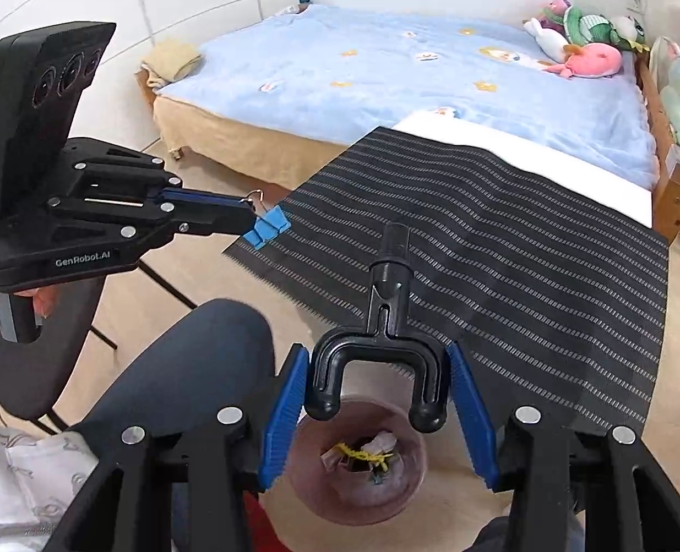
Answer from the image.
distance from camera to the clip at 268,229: 19 cm
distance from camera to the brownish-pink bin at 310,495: 46 cm
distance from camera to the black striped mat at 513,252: 29 cm
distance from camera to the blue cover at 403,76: 79 cm
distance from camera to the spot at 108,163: 16 cm
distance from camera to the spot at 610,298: 24 cm
